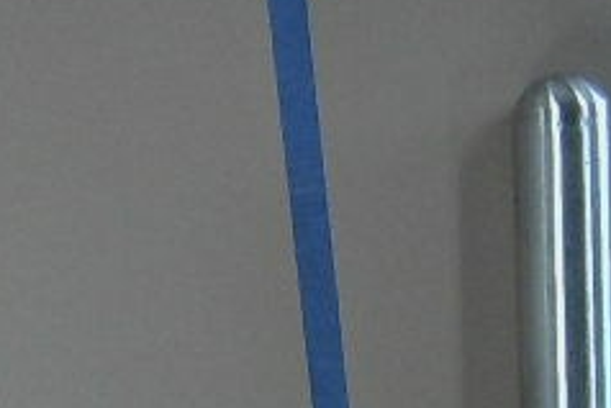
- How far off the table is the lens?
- It's 0.315 metres up.
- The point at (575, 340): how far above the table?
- Its height is 0.018 metres.
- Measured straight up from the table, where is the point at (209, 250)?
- It's 0.000 metres up.
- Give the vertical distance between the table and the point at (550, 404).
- Its height is 0.017 metres.
